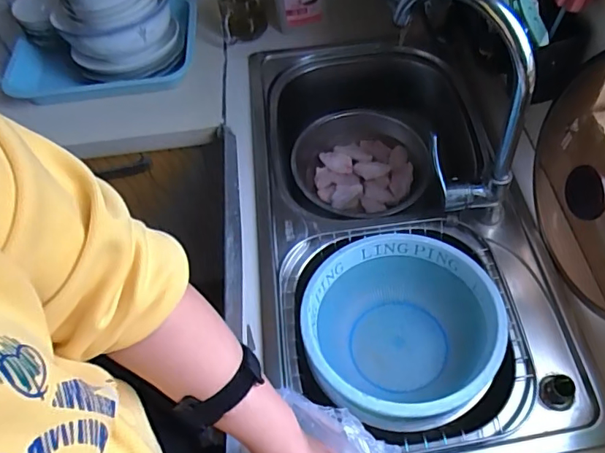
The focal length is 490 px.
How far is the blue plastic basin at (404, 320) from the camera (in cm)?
62.8
